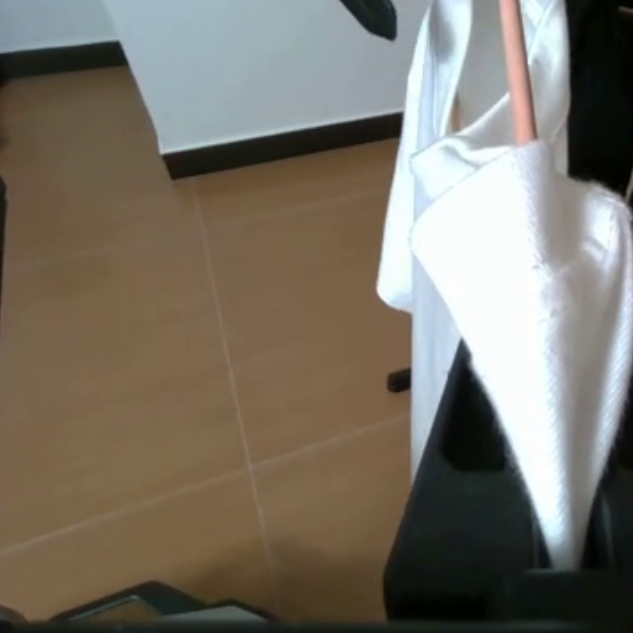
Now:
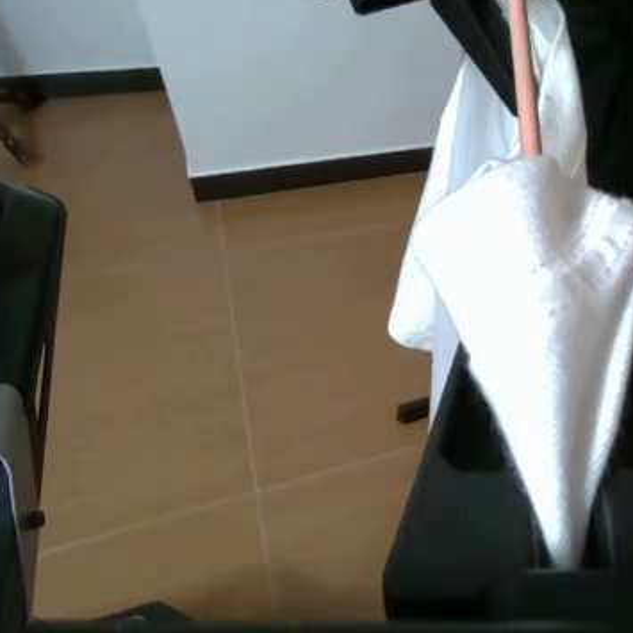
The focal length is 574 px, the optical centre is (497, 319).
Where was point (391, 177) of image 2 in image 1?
[373, 143]
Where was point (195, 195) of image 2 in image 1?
[169, 172]
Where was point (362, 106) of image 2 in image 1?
[335, 70]
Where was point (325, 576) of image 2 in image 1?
[323, 547]
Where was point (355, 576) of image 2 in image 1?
[354, 546]
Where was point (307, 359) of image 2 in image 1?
[294, 333]
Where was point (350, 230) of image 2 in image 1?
[330, 200]
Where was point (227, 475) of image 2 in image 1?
[219, 453]
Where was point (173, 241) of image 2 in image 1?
[149, 220]
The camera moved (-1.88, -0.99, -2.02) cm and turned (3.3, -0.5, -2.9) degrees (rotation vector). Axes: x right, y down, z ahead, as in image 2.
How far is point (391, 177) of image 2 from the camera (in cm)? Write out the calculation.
In image 1: (373, 143)
Lens distortion: small
Corrected for the turn = (373, 143) rotated by (-3.3, 0.5, 2.9) degrees = (388, 173)
Disparity in y = 173 − 177 = -4 px, too small to triangulate
Depth ≈ 215.4 cm
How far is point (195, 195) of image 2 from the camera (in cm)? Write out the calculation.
In image 1: (169, 172)
Lens distortion: small
Corrected for the turn = (169, 172) rotated by (-3.3, 0.5, 2.9) degrees = (187, 191)
Disparity in x = 187 − 195 = -8 px, too small to triangulate
Depth ≈ 185.7 cm
